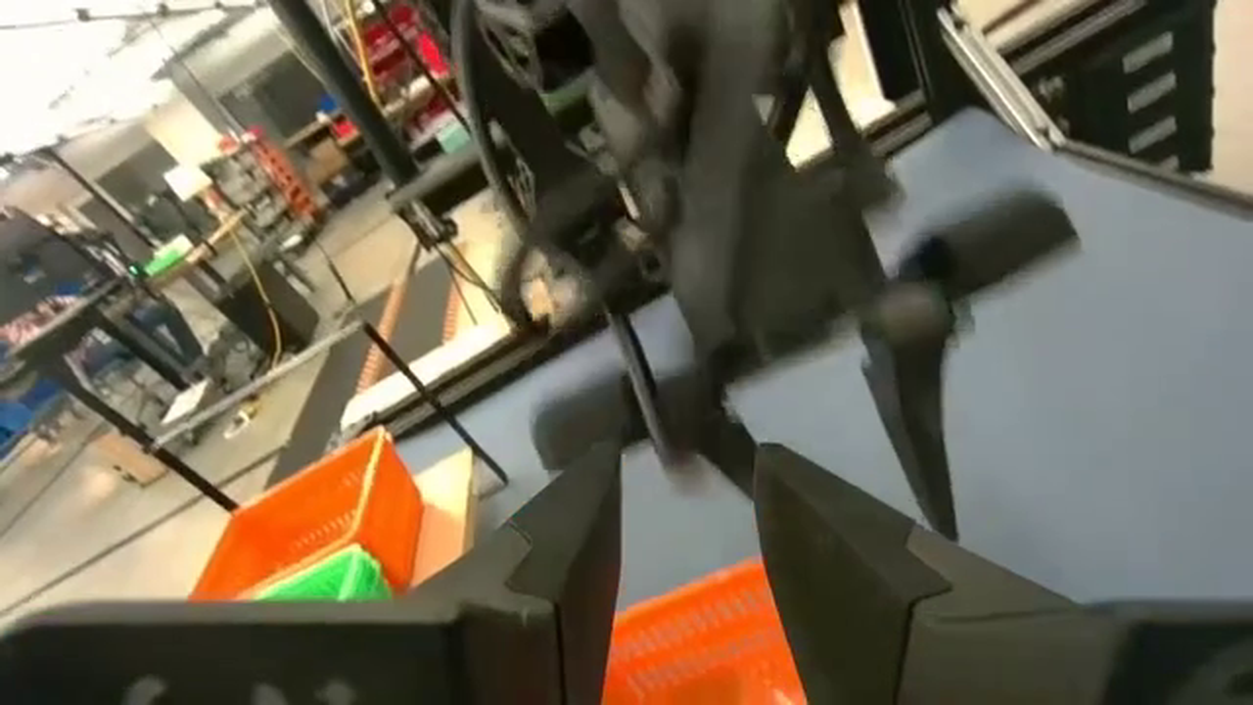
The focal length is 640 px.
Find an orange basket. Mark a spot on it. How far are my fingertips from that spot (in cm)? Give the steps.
Where the fingertips would meet: at (690, 469), depth ≈ 11.0 cm
Orange basket: at (294, 527), depth ≈ 48.6 cm
Ahead = object depth - fingertip depth = 48.6 - 11.0 = 37.6 cm
Right of the fingertips ≈ -27.0 cm
Down from the fingertips ≈ 11.1 cm
Total distance = √(ahead² + right² + down²) = √(37.6² + (-27.0)² + 11.1²) = 47.6 cm
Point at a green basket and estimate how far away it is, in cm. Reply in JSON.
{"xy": [341, 578], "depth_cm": 35.4}
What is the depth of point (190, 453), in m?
3.476
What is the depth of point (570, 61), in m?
0.217
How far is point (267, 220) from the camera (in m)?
4.210
